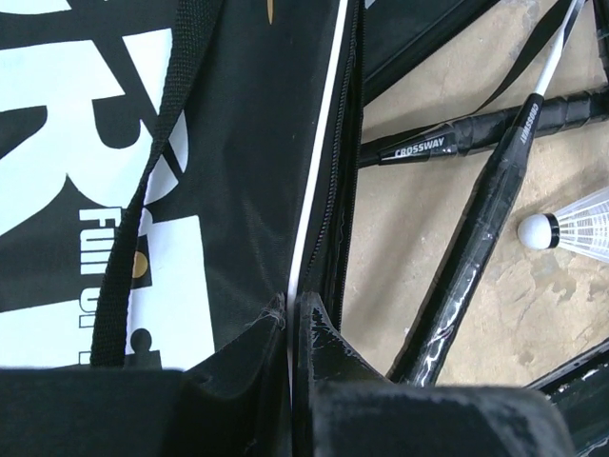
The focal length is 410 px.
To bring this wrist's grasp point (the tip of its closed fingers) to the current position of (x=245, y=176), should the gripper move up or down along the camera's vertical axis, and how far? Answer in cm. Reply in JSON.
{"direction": "up", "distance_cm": 5.3}

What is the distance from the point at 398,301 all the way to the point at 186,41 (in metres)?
0.22

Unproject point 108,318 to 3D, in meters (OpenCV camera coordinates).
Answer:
(-0.100, 0.046, 0.212)

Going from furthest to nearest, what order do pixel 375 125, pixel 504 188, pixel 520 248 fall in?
pixel 520 248
pixel 375 125
pixel 504 188

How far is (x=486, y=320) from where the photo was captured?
0.32 m

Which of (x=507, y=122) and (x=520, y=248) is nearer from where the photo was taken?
(x=507, y=122)

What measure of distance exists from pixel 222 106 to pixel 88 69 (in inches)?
2.74

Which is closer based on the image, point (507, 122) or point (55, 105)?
point (55, 105)

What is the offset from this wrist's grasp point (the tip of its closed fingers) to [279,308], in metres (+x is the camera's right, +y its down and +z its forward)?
(-0.007, -0.001, -0.020)

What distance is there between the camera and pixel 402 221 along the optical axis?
29.6cm

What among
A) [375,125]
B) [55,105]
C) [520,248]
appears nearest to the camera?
[55,105]

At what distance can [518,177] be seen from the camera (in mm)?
240

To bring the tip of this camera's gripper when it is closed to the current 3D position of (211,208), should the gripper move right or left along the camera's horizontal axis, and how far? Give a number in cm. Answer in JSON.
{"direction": "left", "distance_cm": 4.7}

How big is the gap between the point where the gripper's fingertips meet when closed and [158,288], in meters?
0.10

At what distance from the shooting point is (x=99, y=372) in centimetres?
3.5

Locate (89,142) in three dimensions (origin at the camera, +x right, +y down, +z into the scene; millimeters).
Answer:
(-110, -44, 213)

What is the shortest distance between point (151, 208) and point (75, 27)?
98 mm

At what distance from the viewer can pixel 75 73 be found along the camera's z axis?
211 millimetres

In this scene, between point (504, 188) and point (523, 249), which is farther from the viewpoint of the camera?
point (523, 249)

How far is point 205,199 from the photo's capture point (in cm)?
21.9

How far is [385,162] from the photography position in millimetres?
251

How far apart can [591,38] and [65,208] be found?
0.37m

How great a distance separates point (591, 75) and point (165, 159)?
0.31 meters

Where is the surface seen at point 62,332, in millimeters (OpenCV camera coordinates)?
(-124, 53, 212)

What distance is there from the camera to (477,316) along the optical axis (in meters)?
0.32

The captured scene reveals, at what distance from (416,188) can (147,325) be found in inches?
7.78

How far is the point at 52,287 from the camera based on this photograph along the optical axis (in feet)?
0.70
